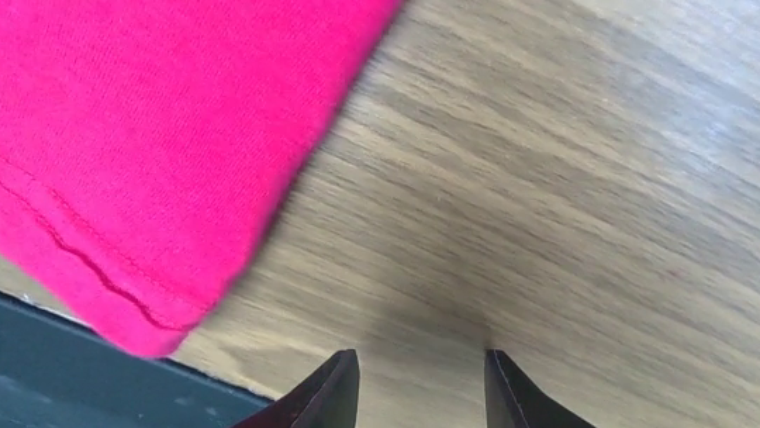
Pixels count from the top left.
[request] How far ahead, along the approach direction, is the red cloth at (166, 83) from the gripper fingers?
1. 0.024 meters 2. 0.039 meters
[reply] 1
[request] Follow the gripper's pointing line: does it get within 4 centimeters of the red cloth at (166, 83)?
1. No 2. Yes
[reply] 1
